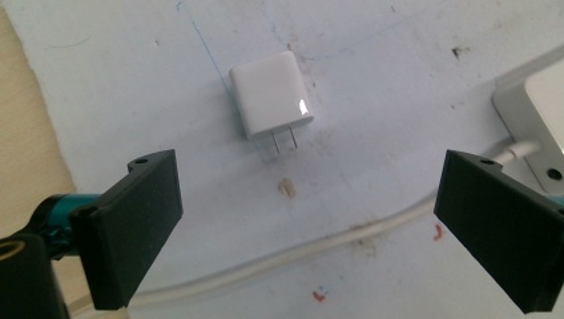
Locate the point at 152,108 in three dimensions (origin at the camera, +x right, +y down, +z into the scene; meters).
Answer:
(-0.099, -0.039, 0.220)

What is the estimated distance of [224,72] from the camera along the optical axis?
0.22m

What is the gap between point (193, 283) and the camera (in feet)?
0.68

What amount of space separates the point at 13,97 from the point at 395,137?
0.29m

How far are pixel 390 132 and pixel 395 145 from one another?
0.01 meters

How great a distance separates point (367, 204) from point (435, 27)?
0.15m

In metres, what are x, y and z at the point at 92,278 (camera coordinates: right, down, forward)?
(-0.043, 0.027, 0.066)

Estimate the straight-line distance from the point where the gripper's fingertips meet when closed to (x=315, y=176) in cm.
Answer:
9.9

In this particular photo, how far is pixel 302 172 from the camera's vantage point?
0.695 feet

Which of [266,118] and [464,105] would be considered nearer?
[266,118]

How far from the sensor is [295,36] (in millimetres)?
222

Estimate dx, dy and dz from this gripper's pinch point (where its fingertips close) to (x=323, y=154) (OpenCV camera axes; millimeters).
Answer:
(21, -11, 99)

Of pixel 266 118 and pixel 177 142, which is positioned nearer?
pixel 266 118

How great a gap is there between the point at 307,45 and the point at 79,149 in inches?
7.55

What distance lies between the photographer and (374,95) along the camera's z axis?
0.22 m

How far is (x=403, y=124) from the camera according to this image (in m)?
0.21

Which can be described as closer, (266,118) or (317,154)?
(266,118)

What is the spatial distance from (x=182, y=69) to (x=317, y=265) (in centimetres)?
17.7

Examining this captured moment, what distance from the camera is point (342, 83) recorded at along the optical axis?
0.22m

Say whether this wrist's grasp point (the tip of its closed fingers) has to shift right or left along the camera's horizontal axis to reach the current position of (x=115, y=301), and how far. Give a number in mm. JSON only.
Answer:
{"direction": "left", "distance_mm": 49}

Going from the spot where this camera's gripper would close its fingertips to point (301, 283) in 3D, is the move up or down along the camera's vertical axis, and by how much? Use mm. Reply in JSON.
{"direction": "down", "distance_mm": 81}

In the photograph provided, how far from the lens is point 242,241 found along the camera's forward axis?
20.8 centimetres

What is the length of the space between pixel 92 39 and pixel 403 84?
0.803 ft

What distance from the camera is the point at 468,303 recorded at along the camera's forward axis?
201 millimetres

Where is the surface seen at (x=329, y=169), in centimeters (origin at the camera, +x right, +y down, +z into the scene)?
(3.4, 0.7, 21.2)
